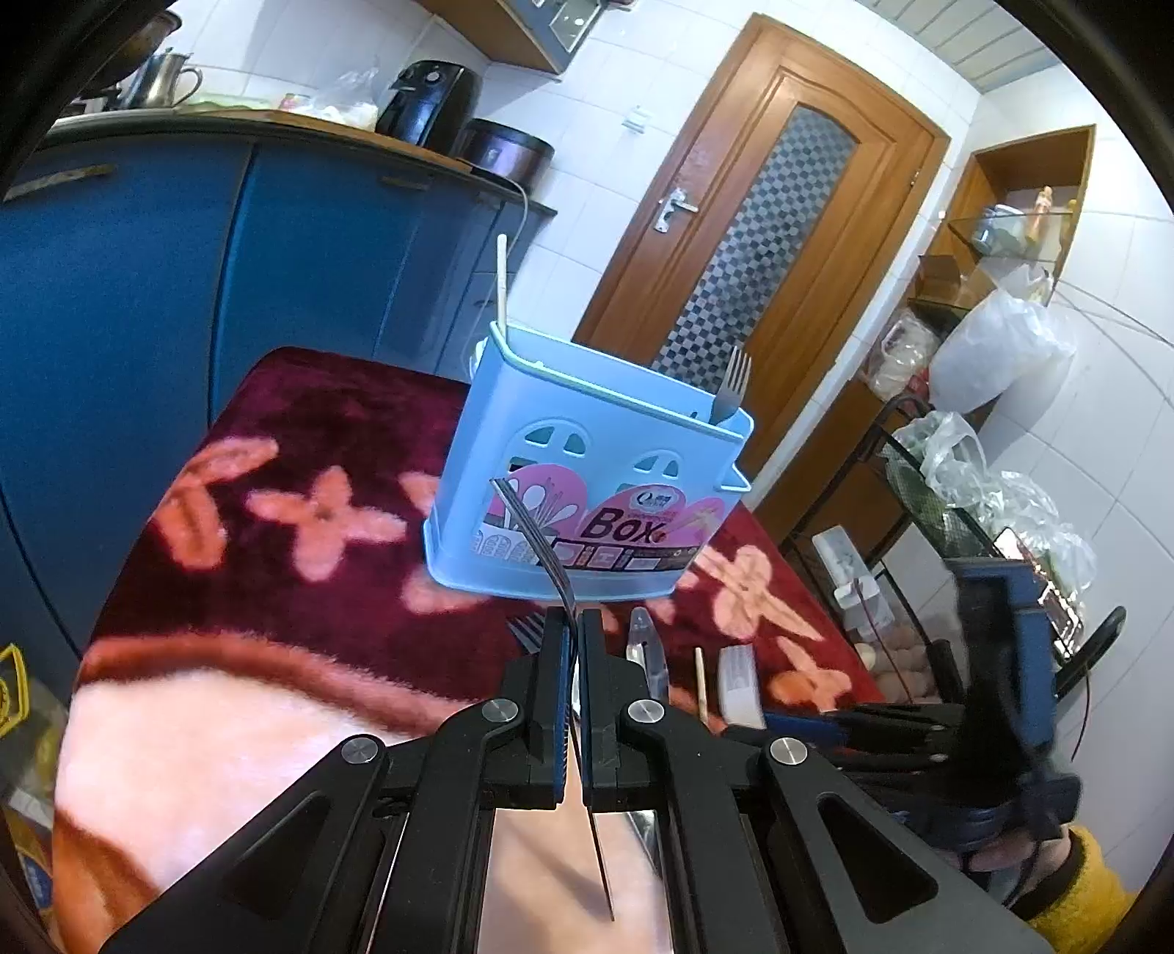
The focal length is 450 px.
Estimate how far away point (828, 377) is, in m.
1.431
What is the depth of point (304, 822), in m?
0.047
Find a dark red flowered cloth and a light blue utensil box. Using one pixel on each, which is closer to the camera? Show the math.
Dark red flowered cloth: pixel (293, 441), depth ≈ 28.5 cm
Light blue utensil box: pixel (587, 470), depth ≈ 22.7 cm
Compare the depths: 22.7 < 28.5
Closer to the camera: light blue utensil box
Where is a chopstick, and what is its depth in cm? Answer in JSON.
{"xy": [502, 279], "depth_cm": 21.2}
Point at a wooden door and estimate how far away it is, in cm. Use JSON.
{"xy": [770, 220], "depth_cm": 122.5}
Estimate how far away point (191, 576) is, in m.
0.164
